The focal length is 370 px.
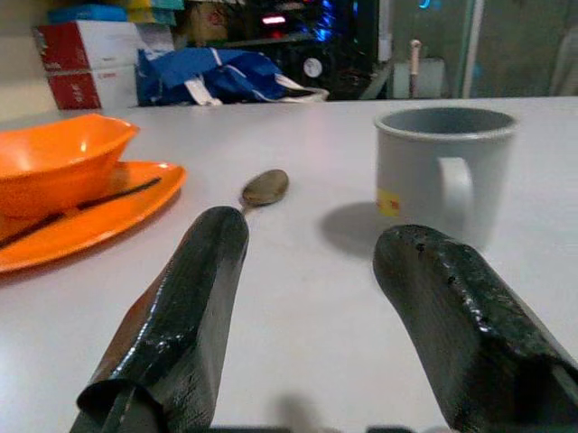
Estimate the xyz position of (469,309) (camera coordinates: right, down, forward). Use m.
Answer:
(0.031, 0.017, 0.062)

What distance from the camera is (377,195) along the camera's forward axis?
0.25 meters

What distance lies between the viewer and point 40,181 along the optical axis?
11.52 inches

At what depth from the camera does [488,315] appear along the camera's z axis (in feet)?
0.20

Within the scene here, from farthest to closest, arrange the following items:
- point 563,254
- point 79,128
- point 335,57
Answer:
point 335,57, point 79,128, point 563,254

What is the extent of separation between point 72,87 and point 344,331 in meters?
1.04

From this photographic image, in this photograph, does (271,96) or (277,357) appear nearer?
(277,357)

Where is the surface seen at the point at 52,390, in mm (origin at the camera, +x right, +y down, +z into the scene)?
(-104, 78, 160)

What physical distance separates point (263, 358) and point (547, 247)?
0.18m

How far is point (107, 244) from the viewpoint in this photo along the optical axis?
27.2 centimetres

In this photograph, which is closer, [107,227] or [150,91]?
[107,227]

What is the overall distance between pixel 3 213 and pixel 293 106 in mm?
532

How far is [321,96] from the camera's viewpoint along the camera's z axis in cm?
84.3

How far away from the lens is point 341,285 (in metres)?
0.21

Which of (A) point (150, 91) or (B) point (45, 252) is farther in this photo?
(A) point (150, 91)

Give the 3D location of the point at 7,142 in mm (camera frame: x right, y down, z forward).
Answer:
(-301, -74, 390)

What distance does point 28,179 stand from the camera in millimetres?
285

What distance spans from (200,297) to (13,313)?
21.0 cm

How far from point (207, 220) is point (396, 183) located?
0.16 m

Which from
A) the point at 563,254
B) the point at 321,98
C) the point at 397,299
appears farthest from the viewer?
the point at 321,98

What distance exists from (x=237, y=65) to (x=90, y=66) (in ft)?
1.19

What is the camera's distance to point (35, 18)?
924 millimetres

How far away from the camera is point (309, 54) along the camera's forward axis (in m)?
1.02
